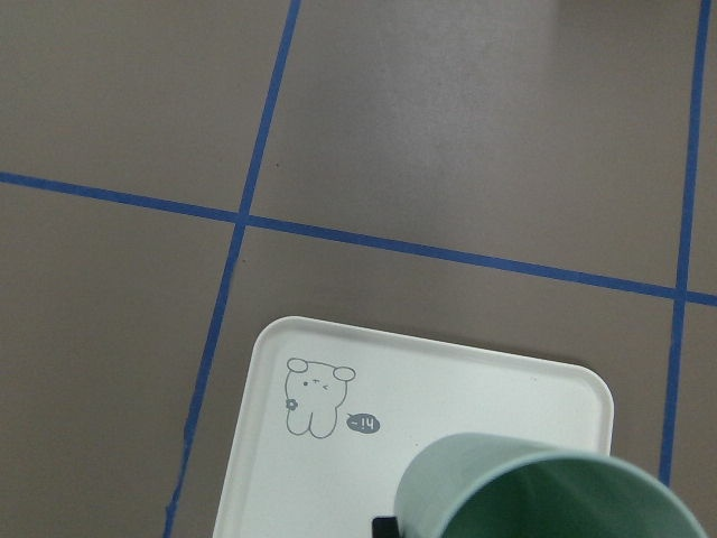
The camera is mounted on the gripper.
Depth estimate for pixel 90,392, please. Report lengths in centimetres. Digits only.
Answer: 45.2
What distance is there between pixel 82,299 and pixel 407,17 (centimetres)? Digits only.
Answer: 40.9
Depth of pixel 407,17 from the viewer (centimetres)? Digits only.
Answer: 51.1
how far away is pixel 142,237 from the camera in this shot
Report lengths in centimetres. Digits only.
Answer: 47.6
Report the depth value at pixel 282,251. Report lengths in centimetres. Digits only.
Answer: 47.2
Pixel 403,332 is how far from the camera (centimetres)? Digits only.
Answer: 45.9
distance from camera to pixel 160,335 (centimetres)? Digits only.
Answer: 46.0
